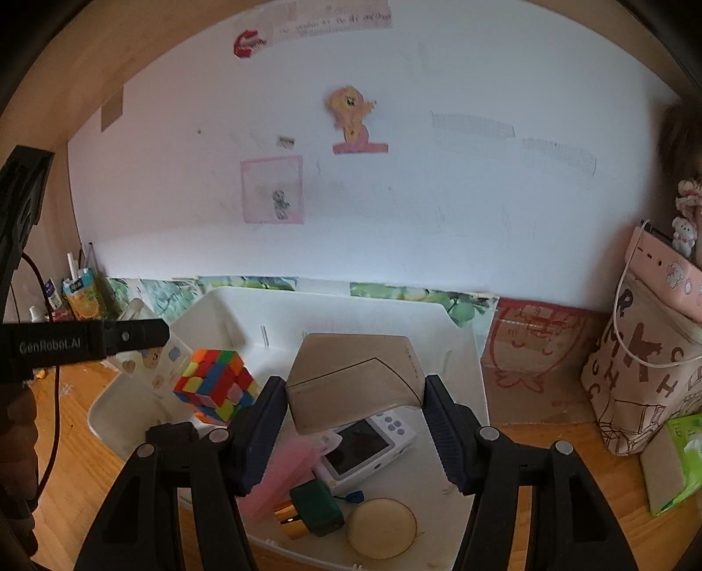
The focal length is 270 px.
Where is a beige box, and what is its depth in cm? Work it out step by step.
Pixel: (358, 380)
Endpoints: (287, 389), (417, 358)
Span in the image = √((417 − 287)² + (389 − 358)²) = 134 px
Real span ≈ 5.9 cm
Distance from the camera = focal length × real span / span in the image = 270 × 5.9 / 134 = 11.9 cm
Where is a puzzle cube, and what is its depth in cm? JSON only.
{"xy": [215, 384], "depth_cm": 19.7}
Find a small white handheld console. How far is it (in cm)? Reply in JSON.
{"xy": [369, 444], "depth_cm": 20.5}
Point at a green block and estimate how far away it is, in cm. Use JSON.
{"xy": [318, 505], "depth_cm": 14.8}
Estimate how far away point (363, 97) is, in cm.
17.4
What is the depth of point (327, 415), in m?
0.106
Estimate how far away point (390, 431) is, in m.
0.215
